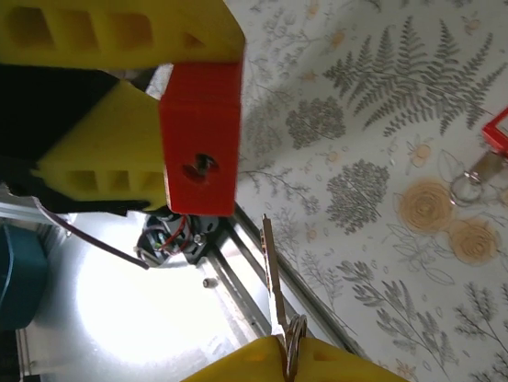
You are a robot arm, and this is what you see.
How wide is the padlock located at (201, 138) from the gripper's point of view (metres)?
0.020 metres
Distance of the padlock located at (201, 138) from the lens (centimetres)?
9.3 centimetres
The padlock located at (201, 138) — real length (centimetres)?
4.4 centimetres
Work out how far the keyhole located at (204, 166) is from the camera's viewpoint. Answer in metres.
0.102 metres
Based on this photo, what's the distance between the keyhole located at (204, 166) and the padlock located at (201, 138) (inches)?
0.4 inches
